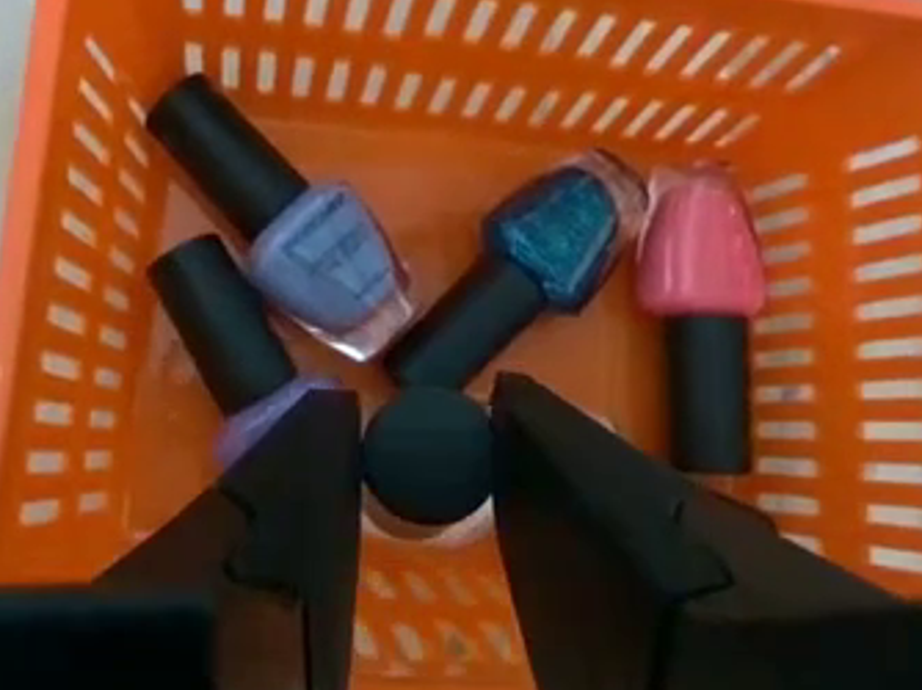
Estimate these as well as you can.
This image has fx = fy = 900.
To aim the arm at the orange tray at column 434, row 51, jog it 0.6 centimeters to the right and 3.4 centimeters up.
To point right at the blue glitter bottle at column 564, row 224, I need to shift 3.0 centimeters to the right and 0.4 centimeters up.
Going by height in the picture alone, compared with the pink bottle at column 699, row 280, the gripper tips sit lower.
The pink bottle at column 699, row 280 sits 8.8 centimeters from the gripper's fingertips.
